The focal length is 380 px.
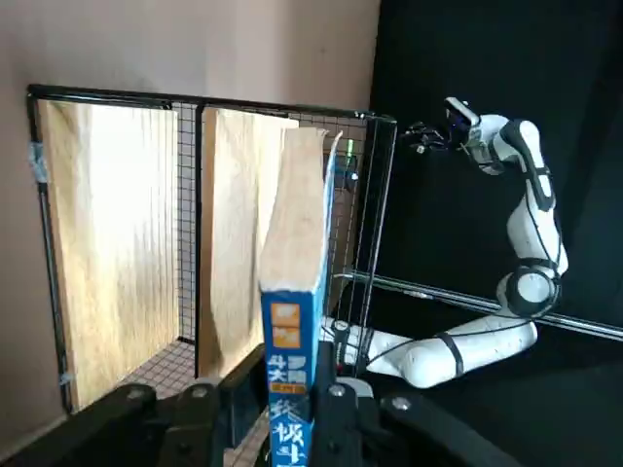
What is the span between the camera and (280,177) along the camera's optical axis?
0.133 m

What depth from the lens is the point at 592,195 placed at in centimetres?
134.0

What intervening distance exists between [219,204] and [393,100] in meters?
1.220

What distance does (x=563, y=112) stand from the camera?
1.243 m

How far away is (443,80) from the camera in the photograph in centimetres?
126.5

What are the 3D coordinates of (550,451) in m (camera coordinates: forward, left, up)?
(1.207, -0.765, -0.688)

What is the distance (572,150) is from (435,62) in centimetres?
56.4

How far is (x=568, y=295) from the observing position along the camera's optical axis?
1.521 m

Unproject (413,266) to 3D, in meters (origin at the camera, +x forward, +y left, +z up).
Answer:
(1.425, -0.377, -0.103)

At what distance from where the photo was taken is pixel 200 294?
26.0 cm

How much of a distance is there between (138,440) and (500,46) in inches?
56.62

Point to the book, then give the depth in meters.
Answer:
(295, 292), 0.097 meters

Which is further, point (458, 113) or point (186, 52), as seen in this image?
point (458, 113)

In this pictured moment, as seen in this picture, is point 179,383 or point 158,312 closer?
point 158,312

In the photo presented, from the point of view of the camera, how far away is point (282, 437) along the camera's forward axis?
0.132 metres

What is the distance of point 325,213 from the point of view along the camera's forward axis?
119mm

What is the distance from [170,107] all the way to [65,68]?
4.39 inches

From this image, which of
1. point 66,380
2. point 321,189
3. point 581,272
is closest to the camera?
point 321,189
